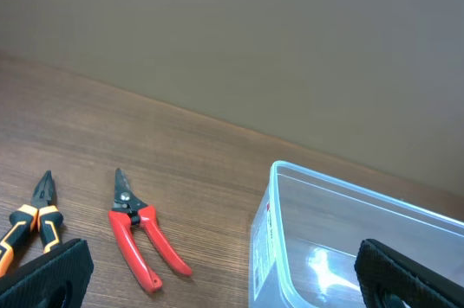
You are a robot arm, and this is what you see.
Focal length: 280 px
Operator: From the camera's view, would pushing the yellow-handled pliers seen at column 39, row 214 on its right side make it slide toward the red-handled pliers seen at column 132, row 212?
[A] no
[B] yes
Robot: [A]
Operator: Turned a quarter turn counterclockwise, would the yellow-handled pliers seen at column 39, row 214 sit above the red-handled pliers seen at column 132, row 212 in the picture?
[A] yes
[B] no
Robot: [B]
